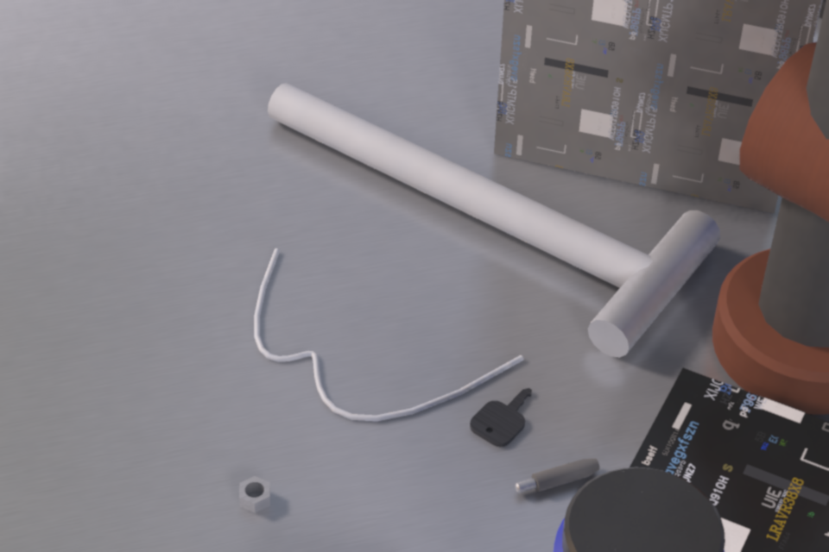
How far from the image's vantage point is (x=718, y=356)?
3.452ft

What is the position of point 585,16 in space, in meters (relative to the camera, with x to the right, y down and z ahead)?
(0.100, -0.151, 1.078)

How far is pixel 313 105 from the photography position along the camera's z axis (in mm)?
1166

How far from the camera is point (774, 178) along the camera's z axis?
37.42 inches

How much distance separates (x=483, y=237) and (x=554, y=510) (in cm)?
20.7

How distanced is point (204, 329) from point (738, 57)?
13.63 inches

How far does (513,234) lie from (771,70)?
0.590 feet

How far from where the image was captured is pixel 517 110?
1144 millimetres

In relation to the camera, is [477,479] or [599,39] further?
[599,39]

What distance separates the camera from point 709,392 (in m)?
1.008

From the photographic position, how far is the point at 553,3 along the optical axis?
1.078 meters

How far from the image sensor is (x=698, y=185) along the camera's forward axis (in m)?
1.144

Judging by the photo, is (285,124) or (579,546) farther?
(285,124)

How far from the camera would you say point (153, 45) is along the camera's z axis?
4.083 feet

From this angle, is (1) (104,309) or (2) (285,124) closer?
(1) (104,309)

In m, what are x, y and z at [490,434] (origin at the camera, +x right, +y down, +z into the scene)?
(0.042, 0.087, 1.012)

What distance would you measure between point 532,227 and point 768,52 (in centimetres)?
17.1
